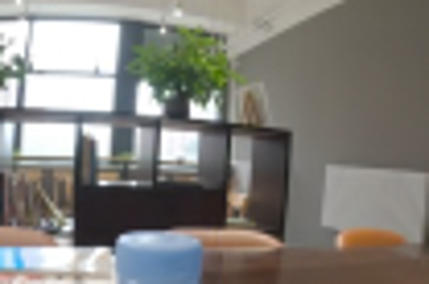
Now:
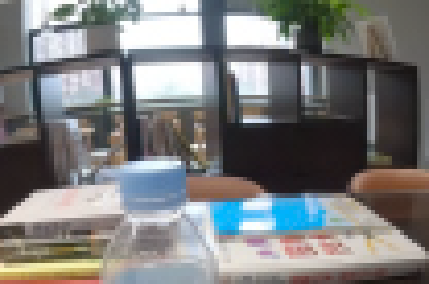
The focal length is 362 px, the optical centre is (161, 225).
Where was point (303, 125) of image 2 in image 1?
[158, 189]
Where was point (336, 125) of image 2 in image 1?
[194, 189]
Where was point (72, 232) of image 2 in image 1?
out of view
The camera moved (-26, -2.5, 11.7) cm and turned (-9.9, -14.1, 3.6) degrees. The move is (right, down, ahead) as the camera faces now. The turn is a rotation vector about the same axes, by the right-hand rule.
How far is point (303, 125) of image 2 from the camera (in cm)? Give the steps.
In image 1: (158, 189)
Lens distortion: too large to triangulate
Depth by eye ≈ 146.2 cm
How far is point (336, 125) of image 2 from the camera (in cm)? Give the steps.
In image 1: (194, 189)
Lens distortion: too large to triangulate
Depth by eye ≈ 147.5 cm
